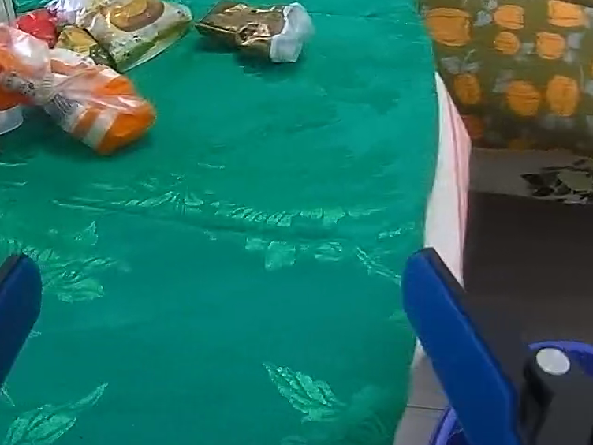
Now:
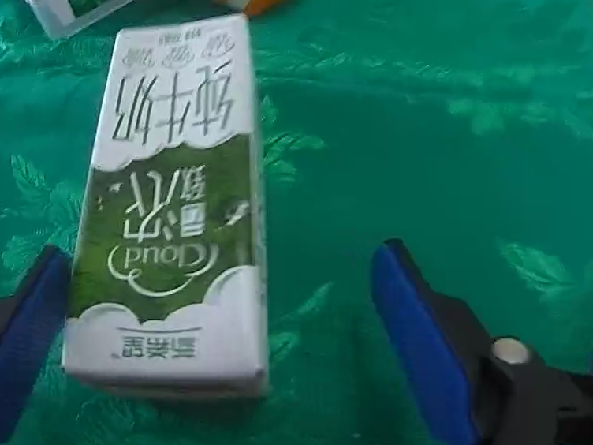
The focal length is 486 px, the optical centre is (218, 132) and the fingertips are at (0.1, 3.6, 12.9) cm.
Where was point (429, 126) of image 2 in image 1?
[224, 259]
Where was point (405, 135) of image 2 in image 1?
[200, 266]
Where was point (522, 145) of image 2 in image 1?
[309, 279]
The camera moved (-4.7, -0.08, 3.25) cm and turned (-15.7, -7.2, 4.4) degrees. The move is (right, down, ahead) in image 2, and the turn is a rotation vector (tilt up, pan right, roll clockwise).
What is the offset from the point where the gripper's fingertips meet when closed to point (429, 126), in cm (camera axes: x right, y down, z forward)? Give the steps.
Same point in image 1: (224, 259)
Lens distortion: too large to triangulate
Depth by eye: about 16.3 cm
Right of the camera: about 7.6 cm
Down from the camera: about -0.2 cm
Offset = (right, down, depth) - fingertips = (7.6, -0.2, 16.3) - (0.1, 3.6, 12.9) = (7.5, -3.8, 3.4) cm
Would the fingertips close on that exact spot? no
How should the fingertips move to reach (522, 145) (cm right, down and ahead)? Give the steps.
Same point in image 1: (309, 279)
Lens distortion: too large to triangulate
Depth by eye: about 14.6 cm
Right of the camera: about 10.6 cm
Down from the camera: about 0.4 cm
Offset = (right, down, depth) - fingertips = (10.6, 0.4, 14.6) - (0.1, 3.6, 12.9) = (10.5, -3.2, 1.7) cm
Would the fingertips close on that exact spot? no
